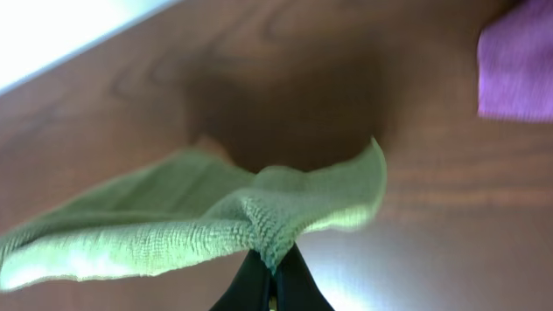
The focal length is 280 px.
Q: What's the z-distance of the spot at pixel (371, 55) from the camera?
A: The depth is 0.304 meters.
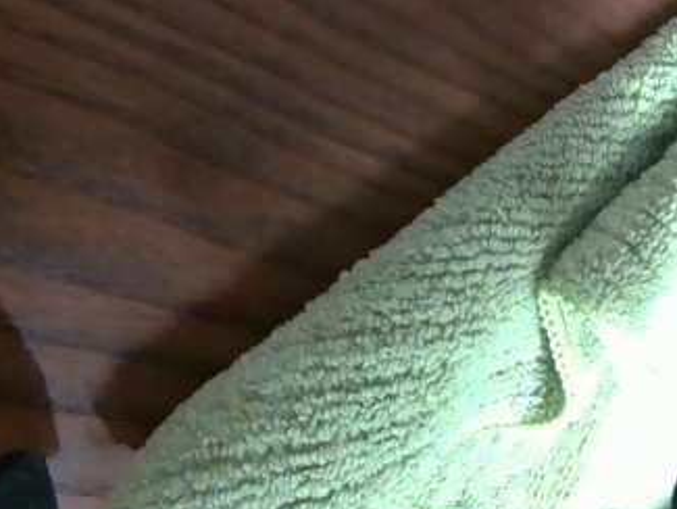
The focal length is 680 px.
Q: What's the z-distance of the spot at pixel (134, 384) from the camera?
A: The depth is 0.108 meters.
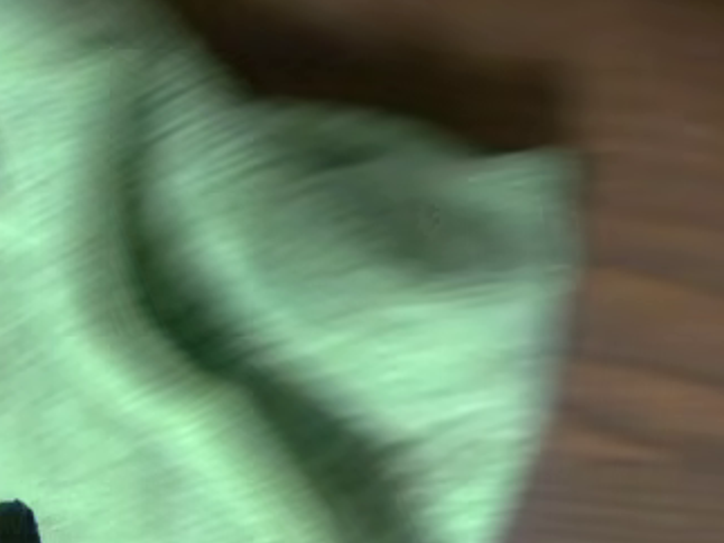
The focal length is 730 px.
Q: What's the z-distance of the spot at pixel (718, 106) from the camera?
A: The depth is 0.171 meters.
